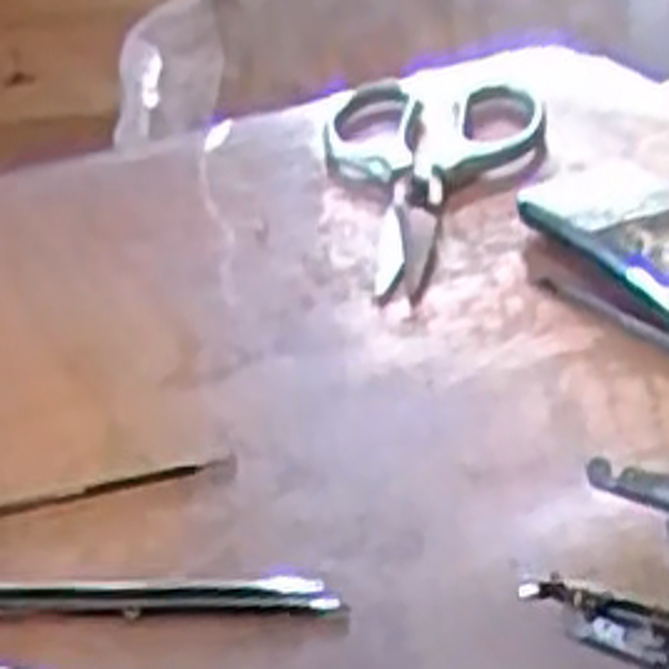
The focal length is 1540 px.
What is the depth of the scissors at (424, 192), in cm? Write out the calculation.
Edge pixels: (323, 152), (544, 152)
True span across the view ≈ 9.0 cm
Apparent span = 544 − 323 = 221 px
Depth = focal length × true span / apparent span = 1540 × 9.0 / 221 = 62.7 cm
